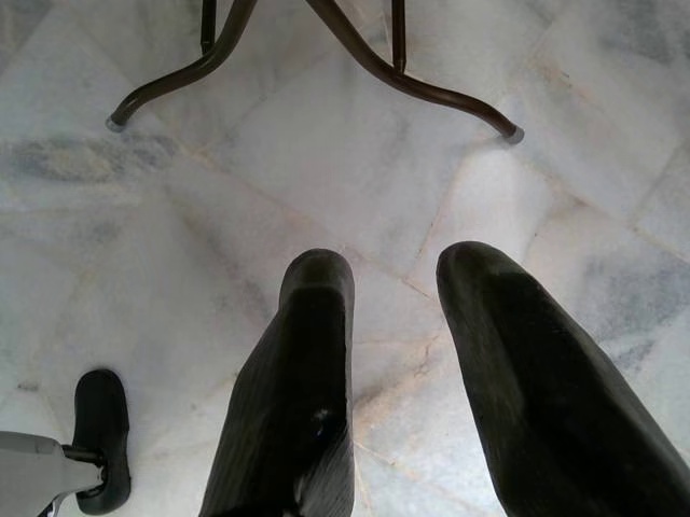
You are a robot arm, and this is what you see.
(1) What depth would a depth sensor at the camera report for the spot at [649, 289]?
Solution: 25.8 in.
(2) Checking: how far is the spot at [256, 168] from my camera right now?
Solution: 26.1 in.
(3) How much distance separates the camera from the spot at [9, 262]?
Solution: 25.6 in.
